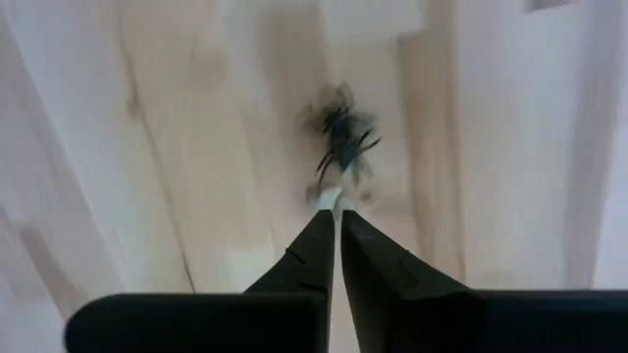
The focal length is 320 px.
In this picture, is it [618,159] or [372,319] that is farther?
[618,159]

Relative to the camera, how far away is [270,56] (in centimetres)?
14.0

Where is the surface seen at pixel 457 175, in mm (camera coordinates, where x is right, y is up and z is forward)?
(72, 0, 157)

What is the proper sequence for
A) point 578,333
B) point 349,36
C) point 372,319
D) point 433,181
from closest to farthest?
point 578,333 → point 372,319 → point 349,36 → point 433,181

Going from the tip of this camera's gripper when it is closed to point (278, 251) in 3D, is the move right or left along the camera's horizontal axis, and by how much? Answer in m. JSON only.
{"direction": "left", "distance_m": 0.028}

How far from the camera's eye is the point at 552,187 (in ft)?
0.522

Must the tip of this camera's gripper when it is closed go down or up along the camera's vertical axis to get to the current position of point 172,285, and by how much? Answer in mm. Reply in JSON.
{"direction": "down", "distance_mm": 44}

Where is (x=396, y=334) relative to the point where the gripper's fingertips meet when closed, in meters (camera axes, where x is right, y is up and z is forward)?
(0.006, -0.012, -0.049)

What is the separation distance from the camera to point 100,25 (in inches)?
5.36

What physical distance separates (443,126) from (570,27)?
6.5 centimetres

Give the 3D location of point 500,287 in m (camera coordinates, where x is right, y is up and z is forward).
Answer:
(0.107, -0.064, 0.179)

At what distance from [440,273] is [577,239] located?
15.4cm

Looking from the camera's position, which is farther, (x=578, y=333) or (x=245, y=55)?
(x=245, y=55)

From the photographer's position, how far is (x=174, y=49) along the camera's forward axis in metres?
0.139

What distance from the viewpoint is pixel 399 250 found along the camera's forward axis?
0.077 metres

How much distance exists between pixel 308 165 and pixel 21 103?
0.136 metres

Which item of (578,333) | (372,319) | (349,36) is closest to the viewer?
(578,333)

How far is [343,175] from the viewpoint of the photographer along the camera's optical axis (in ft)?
0.515

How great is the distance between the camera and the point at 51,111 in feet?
0.485

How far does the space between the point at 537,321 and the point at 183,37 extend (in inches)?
5.94

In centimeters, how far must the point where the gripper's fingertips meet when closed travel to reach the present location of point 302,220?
5.9

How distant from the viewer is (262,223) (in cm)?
16.6

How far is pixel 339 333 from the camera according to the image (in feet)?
0.623

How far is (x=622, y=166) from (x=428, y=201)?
0.313 feet

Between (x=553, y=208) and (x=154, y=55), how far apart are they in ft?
0.681

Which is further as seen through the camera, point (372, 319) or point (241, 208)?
point (241, 208)

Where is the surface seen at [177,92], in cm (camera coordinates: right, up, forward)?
(-6.1, 3.7, 14.5)
